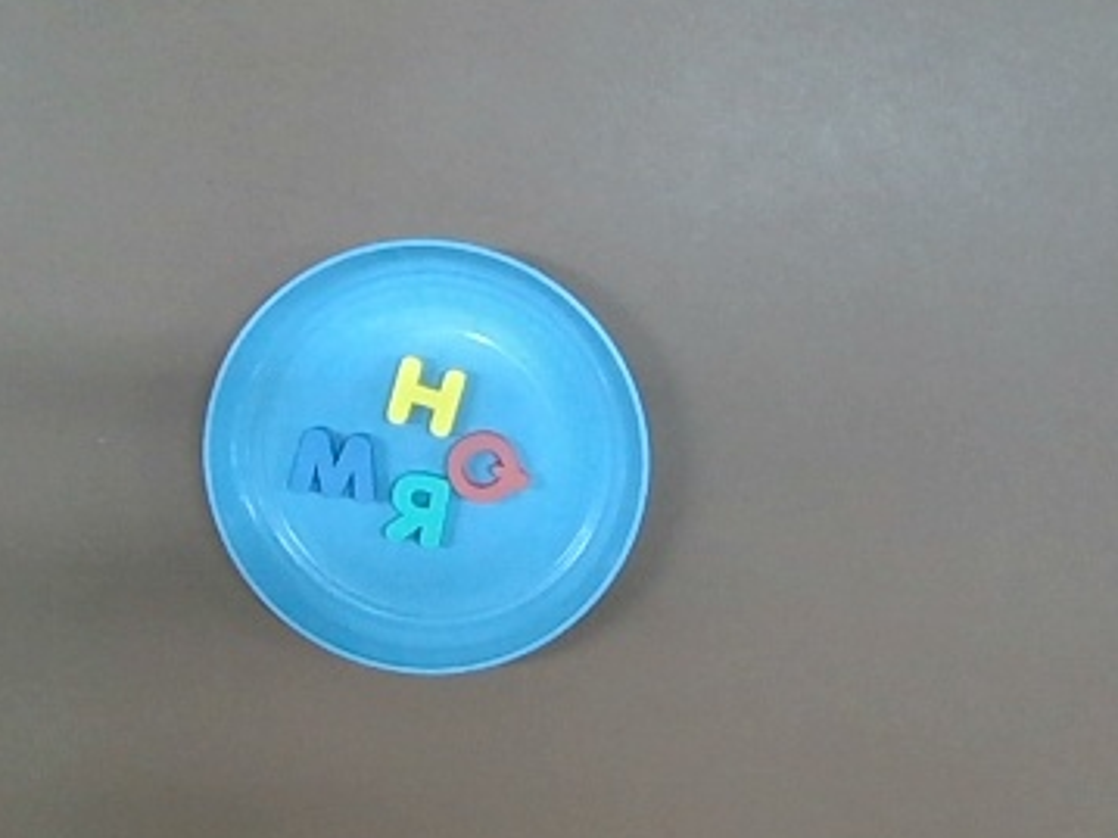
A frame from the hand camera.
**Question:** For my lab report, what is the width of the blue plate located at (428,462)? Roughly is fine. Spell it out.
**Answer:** twenty centimetres

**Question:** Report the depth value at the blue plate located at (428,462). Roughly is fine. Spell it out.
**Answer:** fifty-five centimetres

